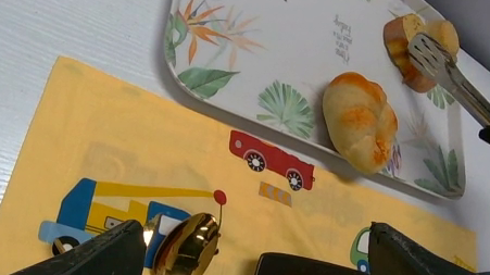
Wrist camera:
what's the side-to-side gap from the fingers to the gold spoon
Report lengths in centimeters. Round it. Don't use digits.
left: six centimetres
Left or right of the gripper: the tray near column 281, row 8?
right
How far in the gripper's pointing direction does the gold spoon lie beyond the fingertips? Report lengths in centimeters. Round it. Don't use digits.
seven centimetres
